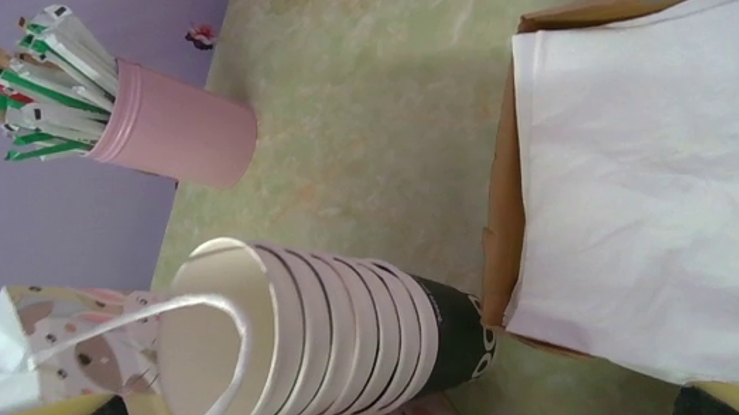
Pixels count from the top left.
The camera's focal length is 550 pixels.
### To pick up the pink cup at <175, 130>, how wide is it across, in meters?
0.098 m

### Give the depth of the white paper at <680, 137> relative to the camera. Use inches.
11.9 in

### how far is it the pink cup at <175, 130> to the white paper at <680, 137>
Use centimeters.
45.0 cm

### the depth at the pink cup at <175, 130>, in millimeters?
549 mm

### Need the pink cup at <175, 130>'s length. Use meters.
0.151 m

